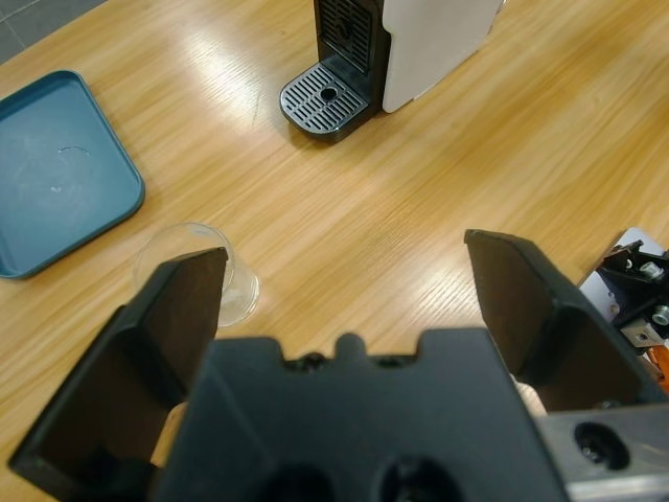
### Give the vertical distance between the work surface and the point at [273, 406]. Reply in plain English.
It's 9.6 in up.

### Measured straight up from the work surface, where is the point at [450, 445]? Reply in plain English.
Its height is 9.9 in.

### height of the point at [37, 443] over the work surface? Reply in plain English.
It's 9.5 in up.

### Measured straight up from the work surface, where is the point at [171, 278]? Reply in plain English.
Its height is 8.4 in.

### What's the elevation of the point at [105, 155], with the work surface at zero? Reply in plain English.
Its height is 0.0 in.

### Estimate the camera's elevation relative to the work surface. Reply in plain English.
The camera is at 11.8 in.

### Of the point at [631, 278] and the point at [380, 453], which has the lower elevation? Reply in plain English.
The point at [631, 278] is lower.

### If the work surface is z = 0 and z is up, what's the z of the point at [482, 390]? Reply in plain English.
Its height is 9.7 in.

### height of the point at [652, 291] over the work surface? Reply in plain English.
Its height is 1.6 in.

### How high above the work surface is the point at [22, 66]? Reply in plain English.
It's 0.0 in up.

